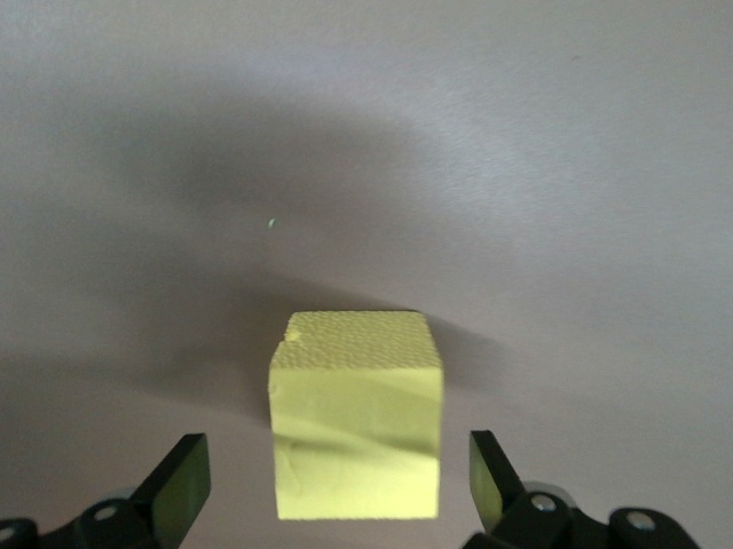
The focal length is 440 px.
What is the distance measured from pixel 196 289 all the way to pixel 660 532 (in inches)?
7.05

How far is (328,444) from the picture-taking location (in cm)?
15.2

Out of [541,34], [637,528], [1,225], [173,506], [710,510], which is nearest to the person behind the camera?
[637,528]

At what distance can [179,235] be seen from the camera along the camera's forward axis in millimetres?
189

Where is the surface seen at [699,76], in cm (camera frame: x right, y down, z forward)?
(12.8, -7.8, 17.0)

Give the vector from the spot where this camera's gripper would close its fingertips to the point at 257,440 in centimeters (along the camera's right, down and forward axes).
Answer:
(-4.4, 2.1, 5.3)

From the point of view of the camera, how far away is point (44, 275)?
0.194 m

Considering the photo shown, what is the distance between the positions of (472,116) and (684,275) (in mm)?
117

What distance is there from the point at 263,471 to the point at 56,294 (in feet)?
0.419

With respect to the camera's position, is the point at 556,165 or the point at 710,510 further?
the point at 710,510

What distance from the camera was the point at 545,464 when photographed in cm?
21.9

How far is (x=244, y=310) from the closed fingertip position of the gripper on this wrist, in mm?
72

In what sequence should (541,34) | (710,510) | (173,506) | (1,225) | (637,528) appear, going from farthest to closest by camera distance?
(710,510) → (1,225) → (541,34) → (173,506) → (637,528)

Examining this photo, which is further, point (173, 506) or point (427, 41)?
point (427, 41)

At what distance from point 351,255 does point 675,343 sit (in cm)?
15.3

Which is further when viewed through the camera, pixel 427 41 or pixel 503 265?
pixel 503 265

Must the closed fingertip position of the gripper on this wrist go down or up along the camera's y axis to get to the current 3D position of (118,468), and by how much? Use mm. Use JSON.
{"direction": "down", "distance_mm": 37}

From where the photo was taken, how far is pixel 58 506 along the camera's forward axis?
0.746 feet

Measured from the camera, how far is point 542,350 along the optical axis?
0.203 m

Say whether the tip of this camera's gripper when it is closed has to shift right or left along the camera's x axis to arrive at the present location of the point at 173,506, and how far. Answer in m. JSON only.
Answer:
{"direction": "left", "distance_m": 0.044}

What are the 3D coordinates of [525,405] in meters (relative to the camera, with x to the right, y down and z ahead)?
(0.074, 0.062, 0.210)

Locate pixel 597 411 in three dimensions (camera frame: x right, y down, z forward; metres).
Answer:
(0.109, 0.065, 0.211)

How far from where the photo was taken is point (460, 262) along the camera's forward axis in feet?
0.630

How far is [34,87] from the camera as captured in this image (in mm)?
174

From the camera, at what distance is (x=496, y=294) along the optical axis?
7.70 inches

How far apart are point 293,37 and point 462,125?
73 millimetres

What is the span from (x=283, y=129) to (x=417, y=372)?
108 mm
